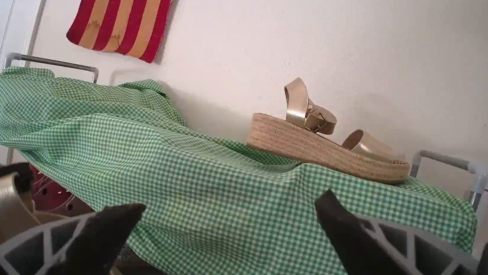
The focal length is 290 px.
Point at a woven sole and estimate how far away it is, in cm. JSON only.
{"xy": [272, 135], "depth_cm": 42.7}
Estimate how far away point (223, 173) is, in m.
0.34
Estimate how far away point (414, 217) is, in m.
0.29
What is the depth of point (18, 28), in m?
1.16
